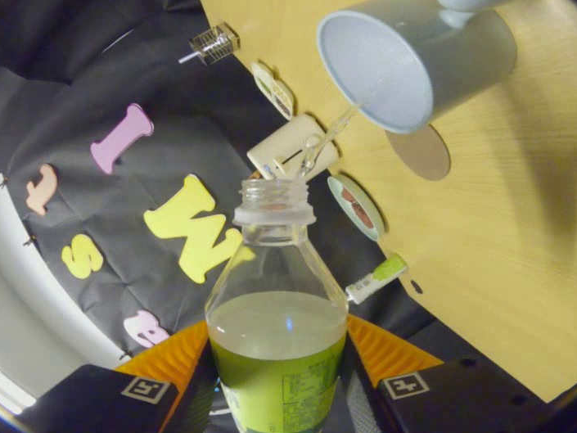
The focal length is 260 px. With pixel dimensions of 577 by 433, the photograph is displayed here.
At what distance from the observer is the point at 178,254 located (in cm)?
91.0

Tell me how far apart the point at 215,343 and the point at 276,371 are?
29 mm

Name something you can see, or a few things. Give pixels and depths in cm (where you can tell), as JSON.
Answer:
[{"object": "cup", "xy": [416, 51]}, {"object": "wooden table", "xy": [552, 236]}, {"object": "thin clear stream", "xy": [312, 150]}, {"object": "bottle", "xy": [277, 334], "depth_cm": 8.9}]

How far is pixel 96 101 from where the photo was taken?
0.73 m

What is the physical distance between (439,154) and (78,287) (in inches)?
59.52

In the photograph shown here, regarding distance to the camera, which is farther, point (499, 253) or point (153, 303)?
point (153, 303)

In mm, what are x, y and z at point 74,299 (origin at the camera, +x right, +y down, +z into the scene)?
(-1128, 523, 981)

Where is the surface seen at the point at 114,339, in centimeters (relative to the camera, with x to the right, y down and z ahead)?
(-93.1, 77.8, 103.6)

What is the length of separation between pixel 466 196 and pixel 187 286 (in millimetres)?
971

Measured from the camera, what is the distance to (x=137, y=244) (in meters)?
0.90

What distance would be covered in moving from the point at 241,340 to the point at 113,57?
1167 millimetres

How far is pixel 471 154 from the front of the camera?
211 mm

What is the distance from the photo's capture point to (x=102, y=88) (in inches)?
27.94

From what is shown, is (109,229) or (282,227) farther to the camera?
(109,229)

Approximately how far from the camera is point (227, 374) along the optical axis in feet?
0.31

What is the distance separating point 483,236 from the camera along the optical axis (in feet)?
0.88

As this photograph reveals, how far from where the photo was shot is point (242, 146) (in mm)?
793

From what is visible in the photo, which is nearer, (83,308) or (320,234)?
(320,234)
